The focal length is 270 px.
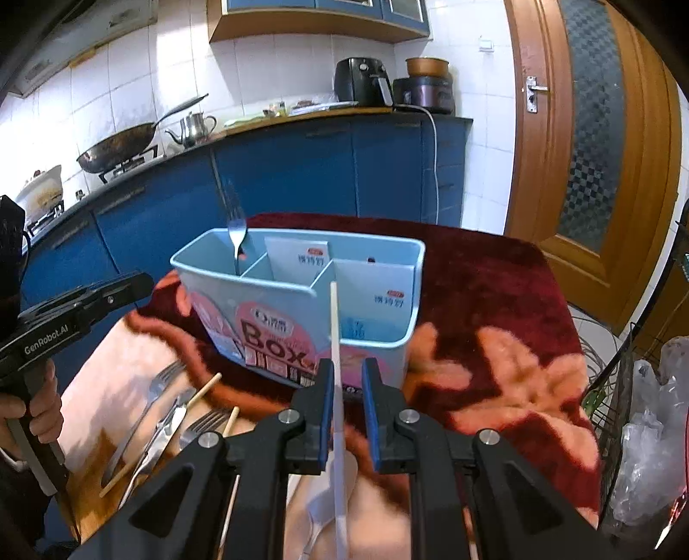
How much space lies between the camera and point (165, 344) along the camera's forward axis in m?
0.25

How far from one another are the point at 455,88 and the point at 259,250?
4.857ft

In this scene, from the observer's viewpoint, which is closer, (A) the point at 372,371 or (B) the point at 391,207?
(A) the point at 372,371

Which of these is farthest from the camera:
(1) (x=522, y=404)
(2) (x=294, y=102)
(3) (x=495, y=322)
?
(2) (x=294, y=102)

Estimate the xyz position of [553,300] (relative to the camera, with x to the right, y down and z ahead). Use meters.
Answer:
(0.250, 0.001, 0.245)

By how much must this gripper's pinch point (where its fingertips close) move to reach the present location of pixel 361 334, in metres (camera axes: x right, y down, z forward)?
(0.012, -0.007, 0.092)

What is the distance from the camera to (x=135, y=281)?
144 mm

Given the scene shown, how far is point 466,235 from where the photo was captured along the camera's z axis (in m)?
0.38

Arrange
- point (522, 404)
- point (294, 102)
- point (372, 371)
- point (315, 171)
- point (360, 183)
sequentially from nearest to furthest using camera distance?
point (372, 371)
point (522, 404)
point (315, 171)
point (360, 183)
point (294, 102)

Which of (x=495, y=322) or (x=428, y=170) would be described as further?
(x=428, y=170)

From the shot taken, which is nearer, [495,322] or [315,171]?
[495,322]

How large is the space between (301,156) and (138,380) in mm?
743

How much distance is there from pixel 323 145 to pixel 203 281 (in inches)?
29.71

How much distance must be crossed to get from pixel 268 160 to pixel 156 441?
2.432 ft

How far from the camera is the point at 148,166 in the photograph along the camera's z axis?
0.46 m

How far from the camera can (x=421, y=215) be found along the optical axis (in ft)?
3.92

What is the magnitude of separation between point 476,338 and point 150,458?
0.31 m

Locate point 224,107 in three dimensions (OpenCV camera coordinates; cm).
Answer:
(-53.5, -84.7, 84.5)

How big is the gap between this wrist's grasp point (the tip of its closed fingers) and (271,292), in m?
0.06

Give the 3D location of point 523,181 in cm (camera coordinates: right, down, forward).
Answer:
(81.7, -54.2, 92.1)

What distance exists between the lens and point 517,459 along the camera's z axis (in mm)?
50

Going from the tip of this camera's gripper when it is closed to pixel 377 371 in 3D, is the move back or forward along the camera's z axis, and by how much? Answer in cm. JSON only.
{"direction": "back", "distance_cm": 2.4}

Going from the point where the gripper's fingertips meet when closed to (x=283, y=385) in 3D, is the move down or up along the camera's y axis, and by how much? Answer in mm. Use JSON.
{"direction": "down", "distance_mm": 35}

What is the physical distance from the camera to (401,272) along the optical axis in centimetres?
17.5

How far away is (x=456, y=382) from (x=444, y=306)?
8.5cm

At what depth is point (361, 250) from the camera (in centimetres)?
17.9

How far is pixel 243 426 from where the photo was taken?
6.96 inches
